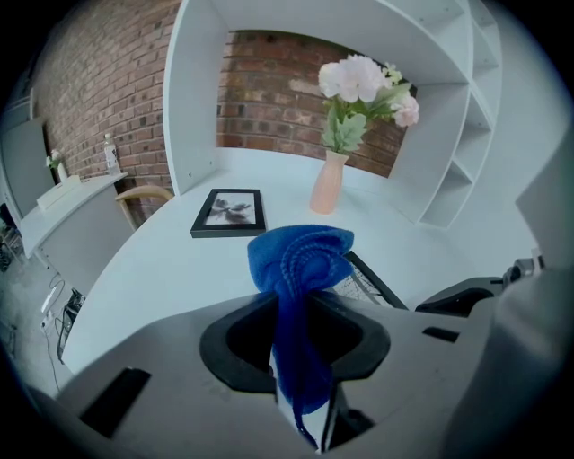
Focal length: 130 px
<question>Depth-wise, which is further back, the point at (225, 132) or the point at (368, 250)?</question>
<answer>The point at (225, 132)</answer>
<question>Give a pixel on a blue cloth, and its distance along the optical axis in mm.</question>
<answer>(301, 259), 88 millimeters</answer>
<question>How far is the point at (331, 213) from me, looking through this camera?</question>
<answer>297 millimeters</answer>
